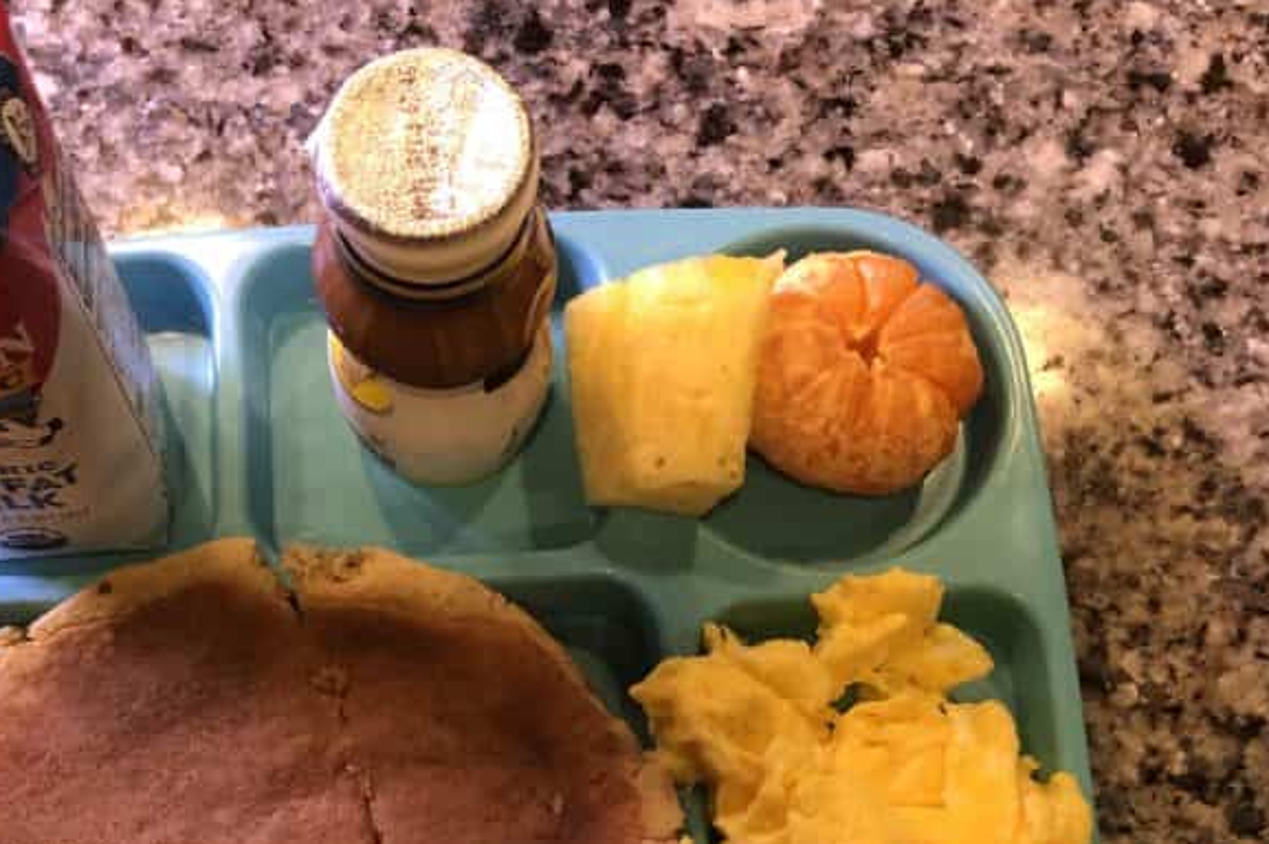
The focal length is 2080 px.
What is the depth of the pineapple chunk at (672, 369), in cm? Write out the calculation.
Opposite edges: (677, 260), (676, 514)
Physical size ≈ 5.1 cm
Size in the image = √((677 - 676)² + (514 - 260)²) = 254 px
Depth = focal length · physical size / size in the image = 2080 · 5.1 / 254 = 41.8 cm
